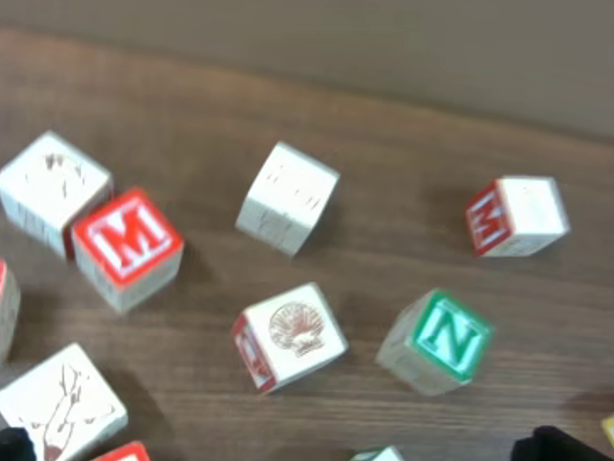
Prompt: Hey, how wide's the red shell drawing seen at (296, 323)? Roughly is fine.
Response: 2 centimetres

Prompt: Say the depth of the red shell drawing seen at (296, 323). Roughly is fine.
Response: 21 centimetres

